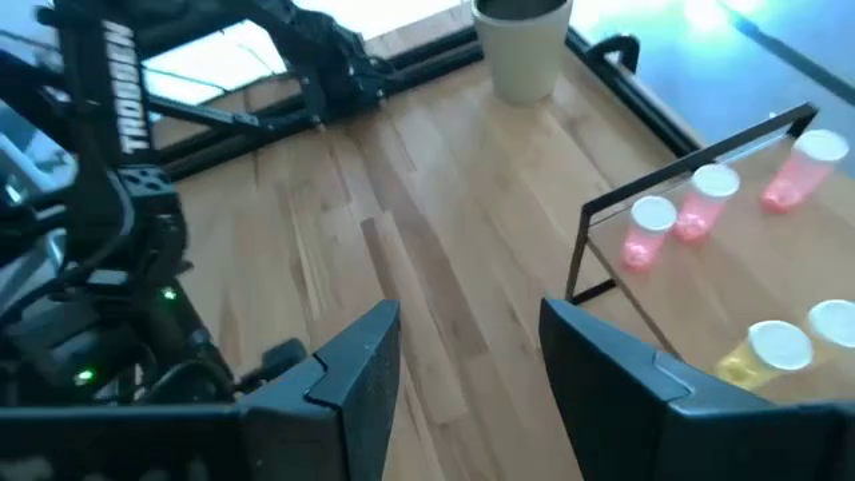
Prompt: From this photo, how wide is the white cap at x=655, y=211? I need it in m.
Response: 0.026

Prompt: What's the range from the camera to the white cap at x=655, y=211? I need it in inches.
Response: 10.9

